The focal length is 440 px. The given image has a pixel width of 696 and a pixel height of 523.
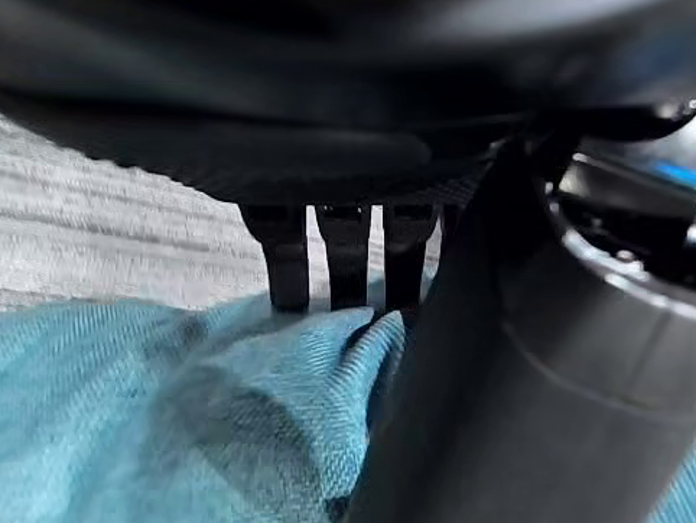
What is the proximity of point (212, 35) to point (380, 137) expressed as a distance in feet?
0.083

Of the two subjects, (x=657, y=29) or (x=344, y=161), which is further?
(x=344, y=161)

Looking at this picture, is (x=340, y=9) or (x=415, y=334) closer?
(x=340, y=9)

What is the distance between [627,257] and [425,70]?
40mm

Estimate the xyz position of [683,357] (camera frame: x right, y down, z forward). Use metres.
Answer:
(0.039, 0.011, 0.048)

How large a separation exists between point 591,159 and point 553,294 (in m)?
0.023

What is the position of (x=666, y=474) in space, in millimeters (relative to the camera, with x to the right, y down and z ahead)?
(44, 30, 57)

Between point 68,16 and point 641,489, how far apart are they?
0.299ft

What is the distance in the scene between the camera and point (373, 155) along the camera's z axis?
70 millimetres

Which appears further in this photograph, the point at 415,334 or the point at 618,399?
the point at 415,334

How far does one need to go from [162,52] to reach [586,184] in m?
0.058

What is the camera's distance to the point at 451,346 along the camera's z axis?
0.064 metres

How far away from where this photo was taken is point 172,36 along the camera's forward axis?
0.050 metres

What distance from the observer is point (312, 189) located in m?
0.092

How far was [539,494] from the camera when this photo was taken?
59mm

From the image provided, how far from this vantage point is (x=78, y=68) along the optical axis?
2.19 inches

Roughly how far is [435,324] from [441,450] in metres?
0.019

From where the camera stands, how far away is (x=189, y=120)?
6.3 cm

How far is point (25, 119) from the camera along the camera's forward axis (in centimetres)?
6.8

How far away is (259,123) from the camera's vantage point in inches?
2.42

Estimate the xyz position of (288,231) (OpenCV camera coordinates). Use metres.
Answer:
(-0.018, -0.009, 0.132)
